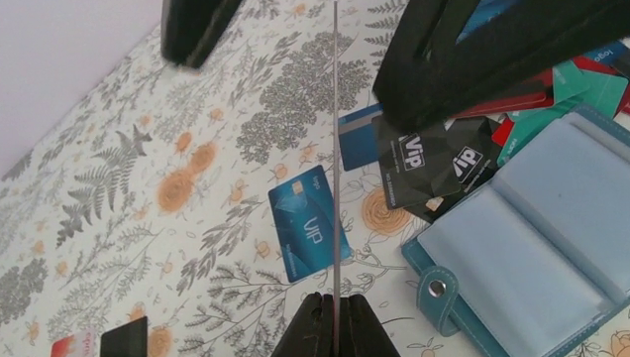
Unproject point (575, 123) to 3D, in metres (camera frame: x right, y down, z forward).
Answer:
(0.163, -0.034, 0.259)

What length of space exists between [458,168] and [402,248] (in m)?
0.071

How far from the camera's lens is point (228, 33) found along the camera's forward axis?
0.499 meters

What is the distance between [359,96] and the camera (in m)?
0.372

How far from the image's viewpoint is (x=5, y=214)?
1.801ft

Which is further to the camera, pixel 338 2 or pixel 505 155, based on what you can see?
pixel 338 2

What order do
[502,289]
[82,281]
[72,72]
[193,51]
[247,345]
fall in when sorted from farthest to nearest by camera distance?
[72,72], [82,281], [247,345], [502,289], [193,51]

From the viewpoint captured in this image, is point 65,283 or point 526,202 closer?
point 526,202

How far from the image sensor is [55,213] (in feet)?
1.641

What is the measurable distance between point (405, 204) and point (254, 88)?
0.696 ft

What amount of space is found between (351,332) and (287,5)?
454 millimetres

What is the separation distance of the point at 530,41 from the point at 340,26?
37.6 cm

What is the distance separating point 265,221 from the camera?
0.362 meters

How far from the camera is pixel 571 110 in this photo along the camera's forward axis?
10.90 inches

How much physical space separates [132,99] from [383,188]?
36.2 centimetres

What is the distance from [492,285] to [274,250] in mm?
168

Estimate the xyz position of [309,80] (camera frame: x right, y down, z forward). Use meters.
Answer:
(-0.005, -0.093, 0.407)

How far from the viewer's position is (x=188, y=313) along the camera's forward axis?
0.359 meters

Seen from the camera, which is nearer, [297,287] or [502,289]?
[502,289]

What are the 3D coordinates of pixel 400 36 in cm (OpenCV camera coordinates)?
(1.9, -3.1, 9.3)

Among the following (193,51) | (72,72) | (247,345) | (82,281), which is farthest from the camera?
(72,72)

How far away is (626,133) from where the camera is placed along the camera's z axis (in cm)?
25.4

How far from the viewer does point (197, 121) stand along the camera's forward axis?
0.455 meters
